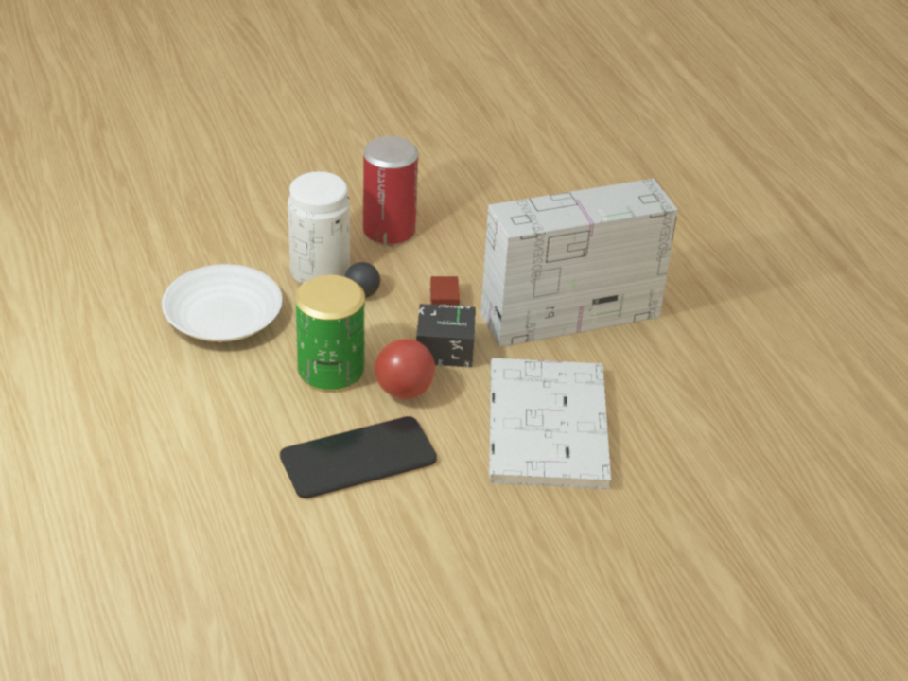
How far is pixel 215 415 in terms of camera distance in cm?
162.2

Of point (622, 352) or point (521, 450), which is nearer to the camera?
point (521, 450)

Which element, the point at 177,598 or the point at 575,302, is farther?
the point at 575,302

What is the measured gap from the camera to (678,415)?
165.4 cm

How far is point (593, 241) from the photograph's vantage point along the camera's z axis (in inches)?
65.76

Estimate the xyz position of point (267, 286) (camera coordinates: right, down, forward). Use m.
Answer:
(-0.217, -0.063, 1.762)

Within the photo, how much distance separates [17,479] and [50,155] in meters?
0.593

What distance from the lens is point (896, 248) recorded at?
190.9 cm

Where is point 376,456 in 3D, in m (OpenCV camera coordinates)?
(-0.080, 0.120, 1.574)

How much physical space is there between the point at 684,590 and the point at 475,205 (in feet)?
2.166

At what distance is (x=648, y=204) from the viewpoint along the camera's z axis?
5.525ft

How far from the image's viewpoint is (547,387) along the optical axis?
166.0 cm

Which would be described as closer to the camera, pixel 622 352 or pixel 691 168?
pixel 622 352

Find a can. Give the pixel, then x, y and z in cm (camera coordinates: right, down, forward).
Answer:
(330, 332), at (-13.0, -0.9, 160.0)

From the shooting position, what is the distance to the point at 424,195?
195.2 cm

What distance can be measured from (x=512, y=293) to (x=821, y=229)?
485 mm

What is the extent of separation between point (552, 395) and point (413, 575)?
290 millimetres

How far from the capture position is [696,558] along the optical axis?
149.7cm
